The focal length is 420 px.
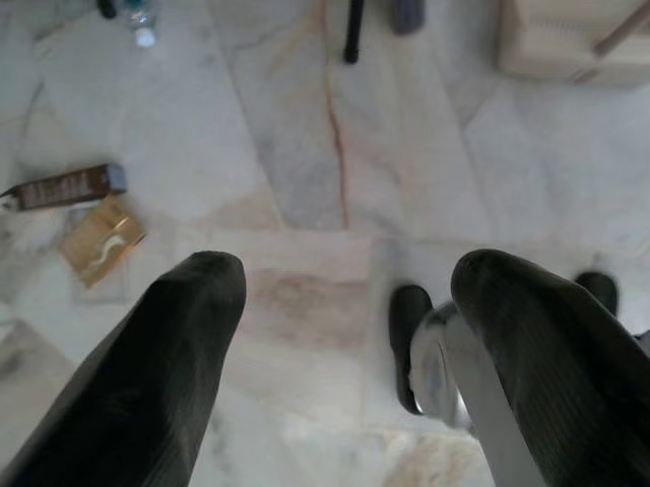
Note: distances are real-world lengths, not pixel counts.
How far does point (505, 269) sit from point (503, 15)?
0.662 m

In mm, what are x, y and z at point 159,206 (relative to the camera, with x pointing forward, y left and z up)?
(703, 290, 61)

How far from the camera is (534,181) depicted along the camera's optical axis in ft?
2.133

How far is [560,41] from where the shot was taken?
568mm

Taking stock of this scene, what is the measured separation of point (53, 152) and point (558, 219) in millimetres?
866

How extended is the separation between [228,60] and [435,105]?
349 millimetres

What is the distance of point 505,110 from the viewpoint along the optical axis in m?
0.652

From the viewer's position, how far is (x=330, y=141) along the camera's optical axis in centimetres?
67.3

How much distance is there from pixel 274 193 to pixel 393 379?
1.185 ft

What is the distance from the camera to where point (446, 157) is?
660mm

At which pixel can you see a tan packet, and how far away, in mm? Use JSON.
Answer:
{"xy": [103, 238], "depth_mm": 682}

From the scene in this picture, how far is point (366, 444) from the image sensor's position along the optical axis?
673 mm

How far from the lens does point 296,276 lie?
0.679 metres

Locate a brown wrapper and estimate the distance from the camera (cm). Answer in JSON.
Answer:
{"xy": [67, 187], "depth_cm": 67.6}

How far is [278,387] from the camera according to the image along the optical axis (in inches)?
26.94

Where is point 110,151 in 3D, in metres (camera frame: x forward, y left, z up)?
(0.714, 0.383, 0.158)
